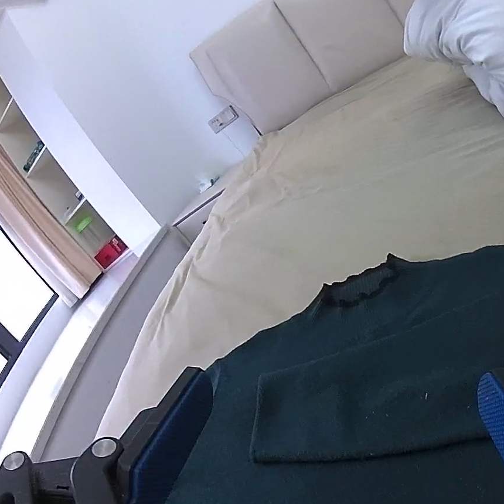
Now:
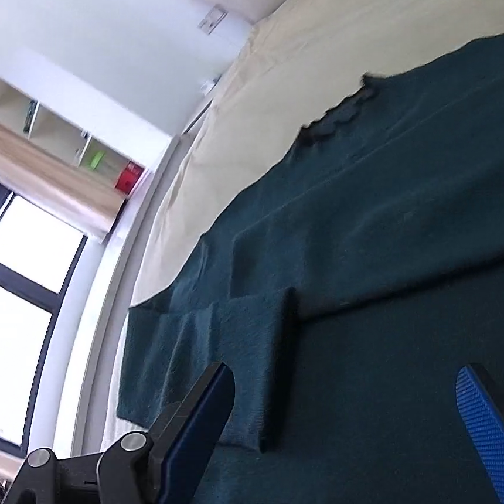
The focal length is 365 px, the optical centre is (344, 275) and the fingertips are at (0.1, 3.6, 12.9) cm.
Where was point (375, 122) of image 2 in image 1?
[396, 302]
